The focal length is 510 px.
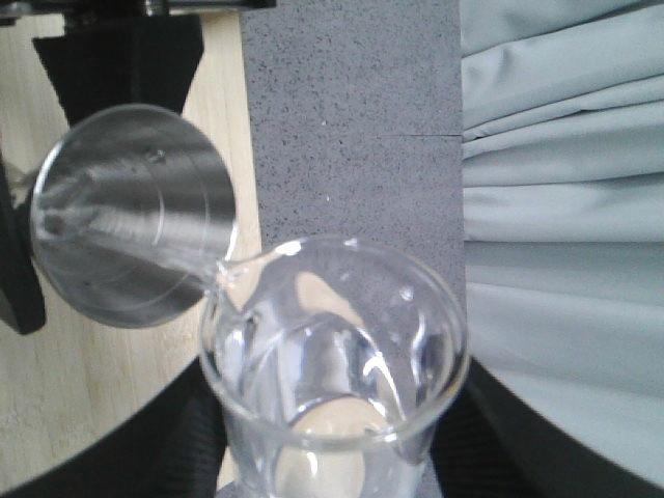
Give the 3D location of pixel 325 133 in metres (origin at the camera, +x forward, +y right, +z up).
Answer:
(0.394, -0.008, 0.081)

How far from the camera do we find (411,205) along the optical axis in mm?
493

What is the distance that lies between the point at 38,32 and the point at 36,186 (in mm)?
166

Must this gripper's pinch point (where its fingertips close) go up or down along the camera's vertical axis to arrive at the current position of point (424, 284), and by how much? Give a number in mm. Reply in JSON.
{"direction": "up", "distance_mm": 22}

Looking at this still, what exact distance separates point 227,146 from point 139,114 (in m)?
0.20

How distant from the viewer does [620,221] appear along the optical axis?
473mm

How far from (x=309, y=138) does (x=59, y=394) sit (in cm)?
23.2

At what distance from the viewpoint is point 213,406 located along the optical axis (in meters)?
0.09

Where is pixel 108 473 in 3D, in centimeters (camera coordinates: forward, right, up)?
(6.7, -3.0, -3.1)

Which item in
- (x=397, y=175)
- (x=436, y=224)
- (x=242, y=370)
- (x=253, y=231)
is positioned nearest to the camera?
(x=242, y=370)

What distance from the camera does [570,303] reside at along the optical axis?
1.685 feet

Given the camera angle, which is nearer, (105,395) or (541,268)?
(105,395)

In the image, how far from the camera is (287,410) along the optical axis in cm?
13.4

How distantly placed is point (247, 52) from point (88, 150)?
24.9cm

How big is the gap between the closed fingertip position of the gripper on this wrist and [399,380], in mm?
20

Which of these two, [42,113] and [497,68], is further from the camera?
[497,68]

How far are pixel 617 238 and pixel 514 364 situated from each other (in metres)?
0.19

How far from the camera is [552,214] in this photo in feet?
1.70

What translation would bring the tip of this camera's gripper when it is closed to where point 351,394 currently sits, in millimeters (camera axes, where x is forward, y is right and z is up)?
(20, 3, -10)

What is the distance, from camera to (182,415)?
0.08m

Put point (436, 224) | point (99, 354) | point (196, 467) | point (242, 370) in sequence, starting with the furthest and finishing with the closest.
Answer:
point (436, 224)
point (99, 354)
point (242, 370)
point (196, 467)

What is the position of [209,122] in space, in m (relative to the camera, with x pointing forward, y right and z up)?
(0.291, -0.072, 0.066)

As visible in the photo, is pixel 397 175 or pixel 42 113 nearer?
pixel 42 113

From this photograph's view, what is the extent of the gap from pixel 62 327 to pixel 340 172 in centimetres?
23.6

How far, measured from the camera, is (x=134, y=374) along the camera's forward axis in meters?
0.27

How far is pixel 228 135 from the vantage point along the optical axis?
0.988ft

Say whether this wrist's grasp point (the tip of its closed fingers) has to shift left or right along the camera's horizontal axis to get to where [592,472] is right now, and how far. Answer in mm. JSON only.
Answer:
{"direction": "right", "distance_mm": 33}
